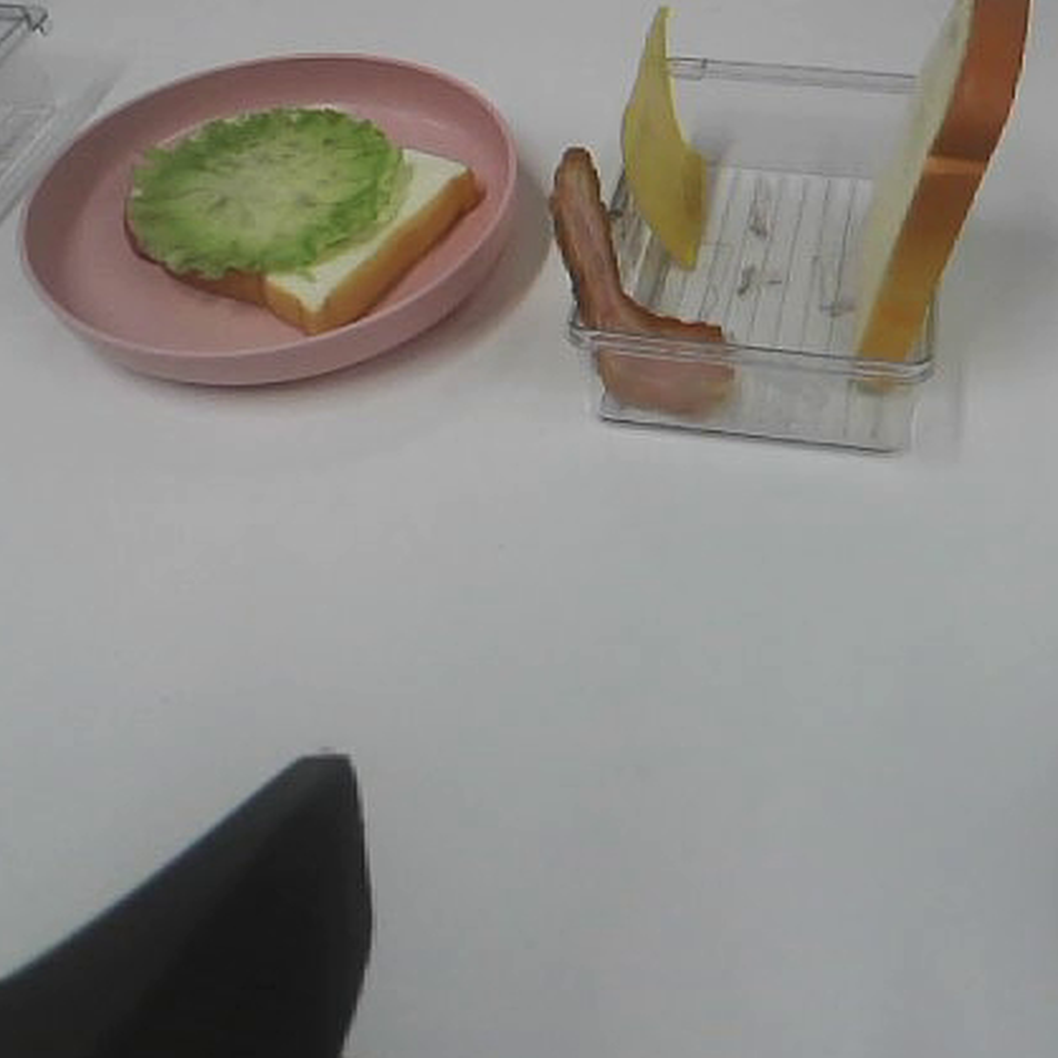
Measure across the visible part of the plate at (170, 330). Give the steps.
Physical span ≈ 19.8 cm
Opposite edges: (25, 255), (516, 185)
Apparent span = √((516 − 25)² + (255 − 185)²) = 496 px
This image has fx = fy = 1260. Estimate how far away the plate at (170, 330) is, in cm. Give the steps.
Distance = focal length × physical span ÷ apparent span = 1260 × 19.8 ÷ 496 = 50.3 cm
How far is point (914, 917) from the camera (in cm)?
36.2
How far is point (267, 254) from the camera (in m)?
0.512
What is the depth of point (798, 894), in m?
0.366
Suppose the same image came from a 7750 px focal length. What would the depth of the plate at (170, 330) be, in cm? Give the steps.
Distance = focal length × physical span ÷ apparent span = 7750 × 19.8 ÷ 496 = 309.4 cm
